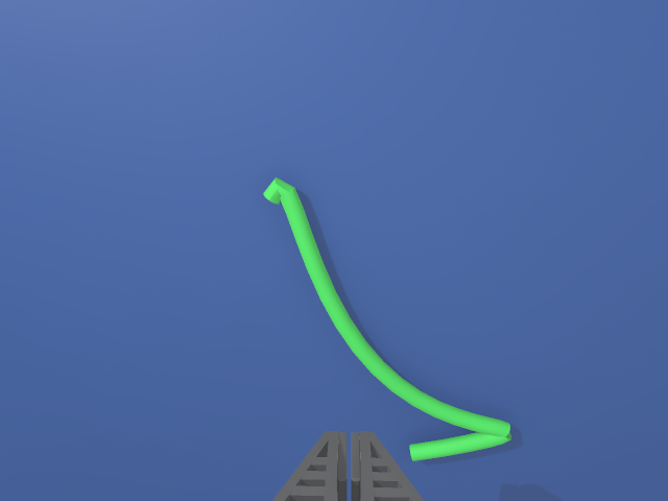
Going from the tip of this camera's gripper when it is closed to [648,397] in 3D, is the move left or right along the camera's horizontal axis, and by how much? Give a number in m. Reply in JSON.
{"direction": "right", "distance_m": 0.110}

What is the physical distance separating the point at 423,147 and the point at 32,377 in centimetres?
18.7

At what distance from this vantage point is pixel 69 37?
161 millimetres

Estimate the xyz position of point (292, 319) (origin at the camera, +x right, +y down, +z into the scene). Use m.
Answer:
(-0.016, 0.026, 0.185)

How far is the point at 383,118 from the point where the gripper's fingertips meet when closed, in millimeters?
100

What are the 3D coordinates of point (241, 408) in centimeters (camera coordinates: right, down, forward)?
(-3.8, 6.5, 20.2)

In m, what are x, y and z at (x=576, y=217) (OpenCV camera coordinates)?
(0.079, -0.011, 0.160)

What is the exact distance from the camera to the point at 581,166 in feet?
0.508

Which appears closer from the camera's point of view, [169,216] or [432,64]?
[432,64]

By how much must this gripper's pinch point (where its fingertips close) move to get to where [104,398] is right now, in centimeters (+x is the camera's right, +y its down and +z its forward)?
(-10.1, 0.8, 7.3)

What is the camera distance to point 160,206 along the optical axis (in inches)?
6.95

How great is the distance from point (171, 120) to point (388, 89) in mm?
73

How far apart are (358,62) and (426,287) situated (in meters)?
0.079

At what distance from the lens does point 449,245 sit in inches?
6.63

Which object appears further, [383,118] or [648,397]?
[648,397]

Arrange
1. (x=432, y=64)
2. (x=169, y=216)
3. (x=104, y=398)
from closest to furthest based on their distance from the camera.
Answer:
(x=432, y=64), (x=169, y=216), (x=104, y=398)

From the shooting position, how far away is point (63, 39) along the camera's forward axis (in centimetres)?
16.1

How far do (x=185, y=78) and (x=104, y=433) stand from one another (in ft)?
0.511

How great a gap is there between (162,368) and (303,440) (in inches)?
2.56

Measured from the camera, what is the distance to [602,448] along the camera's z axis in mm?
188

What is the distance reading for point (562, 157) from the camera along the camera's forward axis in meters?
0.155

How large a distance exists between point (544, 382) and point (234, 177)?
0.441 feet

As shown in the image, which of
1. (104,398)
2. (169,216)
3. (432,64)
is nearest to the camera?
(432,64)

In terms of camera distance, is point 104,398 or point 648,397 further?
point 104,398

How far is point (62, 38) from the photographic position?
161mm

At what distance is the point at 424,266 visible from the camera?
172 mm
